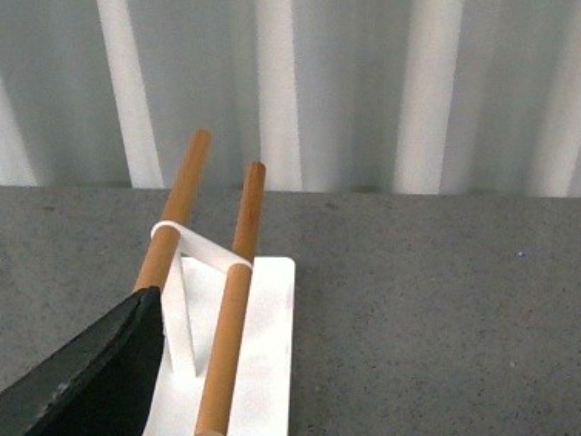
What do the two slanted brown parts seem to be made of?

They seem to be made of wood.

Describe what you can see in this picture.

A white stand holding two slanted brown rods sits on the left side of a dark grey speckled surface. Pale grey curtain-like folds hang in the background. A black part, probably from the gripper, reaches in from the lower left corner.

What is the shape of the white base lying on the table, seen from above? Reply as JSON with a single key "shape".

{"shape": "rectangle with rounded corners"}

Range to the surface at (264, 228) (m)?

0.612 meters

